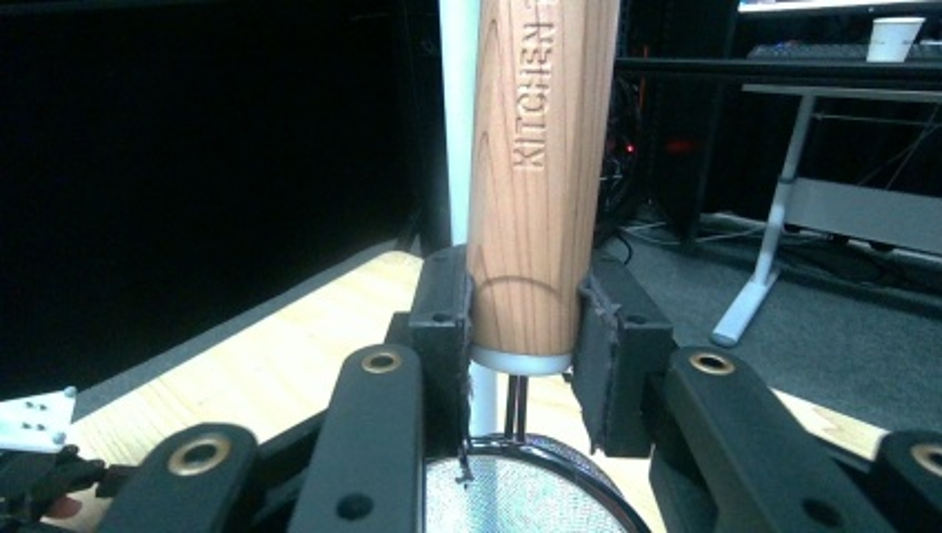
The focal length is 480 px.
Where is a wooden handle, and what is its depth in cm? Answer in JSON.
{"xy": [547, 38], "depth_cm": 8.1}
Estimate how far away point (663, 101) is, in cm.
178.7
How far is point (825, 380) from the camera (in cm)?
116.9
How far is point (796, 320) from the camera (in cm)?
137.1
